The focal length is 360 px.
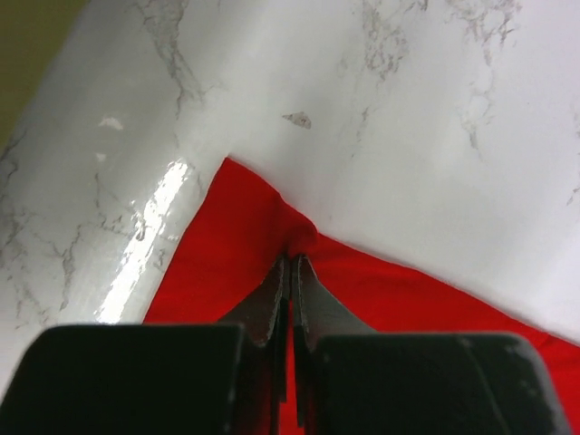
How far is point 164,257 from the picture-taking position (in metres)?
0.148

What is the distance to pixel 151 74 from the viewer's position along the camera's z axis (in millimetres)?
131

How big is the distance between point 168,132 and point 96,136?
27mm

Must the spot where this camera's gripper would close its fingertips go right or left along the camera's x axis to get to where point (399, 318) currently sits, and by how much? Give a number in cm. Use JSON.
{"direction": "right", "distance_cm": 5.0}

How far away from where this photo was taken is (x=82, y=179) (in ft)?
0.449

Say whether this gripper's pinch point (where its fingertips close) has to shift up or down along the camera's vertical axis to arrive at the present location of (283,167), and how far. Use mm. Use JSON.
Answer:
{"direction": "up", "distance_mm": 40}

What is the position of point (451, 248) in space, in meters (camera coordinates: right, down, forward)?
(0.072, 0.014, 0.163)

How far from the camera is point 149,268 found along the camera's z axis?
148 millimetres

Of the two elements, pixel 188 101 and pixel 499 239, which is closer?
pixel 188 101

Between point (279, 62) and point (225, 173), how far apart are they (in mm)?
48

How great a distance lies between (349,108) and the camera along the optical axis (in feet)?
0.469

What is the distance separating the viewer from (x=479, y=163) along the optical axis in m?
0.155

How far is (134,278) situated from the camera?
14.8 centimetres

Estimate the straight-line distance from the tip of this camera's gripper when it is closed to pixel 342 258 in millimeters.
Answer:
23

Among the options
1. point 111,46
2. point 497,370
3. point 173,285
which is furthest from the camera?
point 173,285

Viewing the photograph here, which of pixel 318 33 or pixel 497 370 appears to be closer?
pixel 497 370

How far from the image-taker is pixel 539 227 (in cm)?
16.6

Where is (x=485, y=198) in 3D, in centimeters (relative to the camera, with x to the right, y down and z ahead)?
(8.6, -0.9, 15.9)

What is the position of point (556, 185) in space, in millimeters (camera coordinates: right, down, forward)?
(121, -16, 162)

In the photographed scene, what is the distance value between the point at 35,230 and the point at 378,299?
0.146 metres

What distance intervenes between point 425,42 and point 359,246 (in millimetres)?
88

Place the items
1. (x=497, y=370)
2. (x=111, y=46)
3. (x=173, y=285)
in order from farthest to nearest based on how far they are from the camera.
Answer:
(x=173, y=285) → (x=111, y=46) → (x=497, y=370)

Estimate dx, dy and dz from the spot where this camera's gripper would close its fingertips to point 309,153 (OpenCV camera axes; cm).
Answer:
(0.8, -4.5, -0.4)

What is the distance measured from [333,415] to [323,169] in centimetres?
12.4

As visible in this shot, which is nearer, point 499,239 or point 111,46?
point 111,46

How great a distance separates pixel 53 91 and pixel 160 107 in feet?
0.125

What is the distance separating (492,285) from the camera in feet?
0.557
